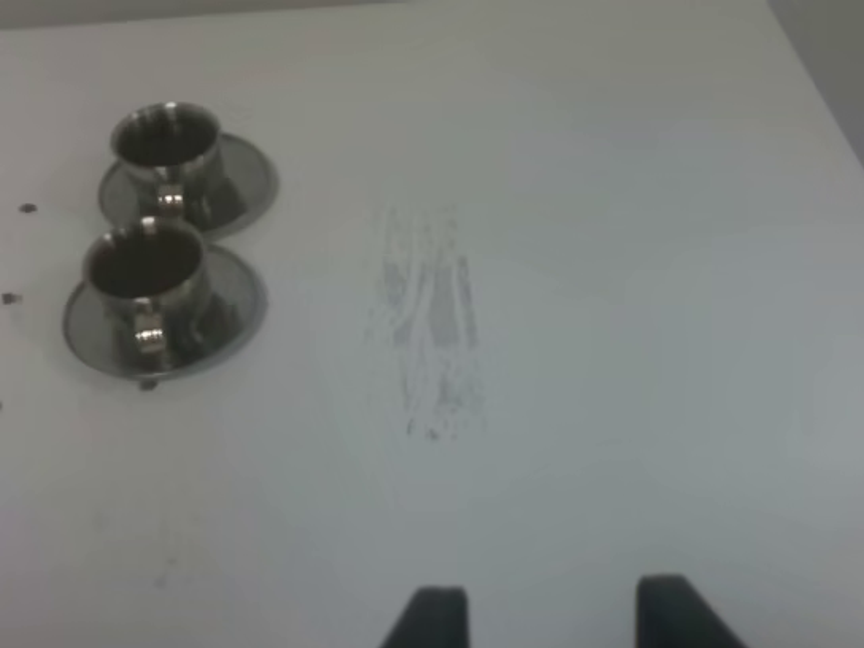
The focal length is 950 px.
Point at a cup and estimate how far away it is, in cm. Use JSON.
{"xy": [146, 269], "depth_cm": 46.5}
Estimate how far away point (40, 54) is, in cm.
64.0
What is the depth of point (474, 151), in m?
0.583
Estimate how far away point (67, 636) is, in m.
0.378
